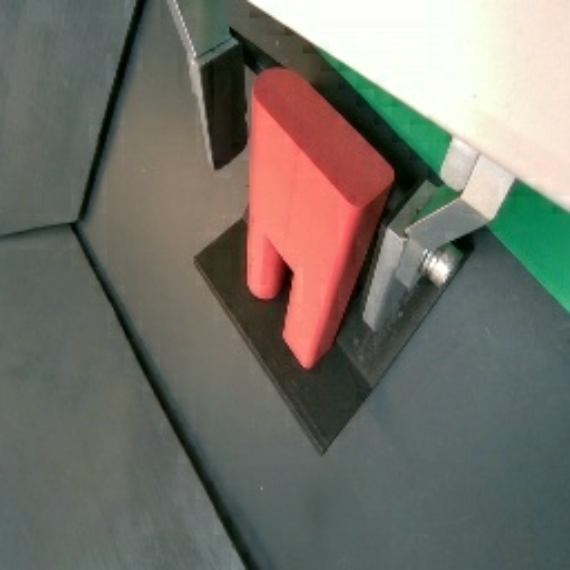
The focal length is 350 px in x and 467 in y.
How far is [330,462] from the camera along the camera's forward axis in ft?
0.728

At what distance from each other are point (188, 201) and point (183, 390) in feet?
0.390

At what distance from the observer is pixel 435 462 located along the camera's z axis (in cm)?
18.7

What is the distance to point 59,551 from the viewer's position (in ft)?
0.854

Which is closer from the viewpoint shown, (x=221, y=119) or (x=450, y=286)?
(x=221, y=119)

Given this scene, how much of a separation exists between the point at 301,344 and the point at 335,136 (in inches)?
3.44

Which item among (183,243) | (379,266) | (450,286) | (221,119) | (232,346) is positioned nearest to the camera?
(379,266)

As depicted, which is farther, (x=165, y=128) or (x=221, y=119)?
(x=165, y=128)

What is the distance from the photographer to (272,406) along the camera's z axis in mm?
244

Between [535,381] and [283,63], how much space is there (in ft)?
0.525

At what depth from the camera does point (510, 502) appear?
0.553ft

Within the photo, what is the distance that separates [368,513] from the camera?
8.27 inches

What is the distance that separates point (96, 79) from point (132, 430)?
232mm

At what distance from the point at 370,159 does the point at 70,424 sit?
29.7 centimetres

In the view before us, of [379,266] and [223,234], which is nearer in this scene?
[379,266]

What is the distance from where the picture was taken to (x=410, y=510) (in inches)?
7.71

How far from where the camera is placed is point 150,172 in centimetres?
29.8

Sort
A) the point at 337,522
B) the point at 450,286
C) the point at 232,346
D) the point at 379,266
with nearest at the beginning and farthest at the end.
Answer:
the point at 379,266, the point at 450,286, the point at 337,522, the point at 232,346

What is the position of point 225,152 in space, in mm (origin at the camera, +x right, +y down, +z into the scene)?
(-24, -46, 159)

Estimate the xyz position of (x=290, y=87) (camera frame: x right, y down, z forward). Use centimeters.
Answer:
(0.5, -5.9, 13.8)

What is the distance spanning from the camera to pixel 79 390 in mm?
304

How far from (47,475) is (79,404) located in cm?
4.5

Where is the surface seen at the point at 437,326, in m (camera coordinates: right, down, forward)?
(0.084, 0.016, 0.182)
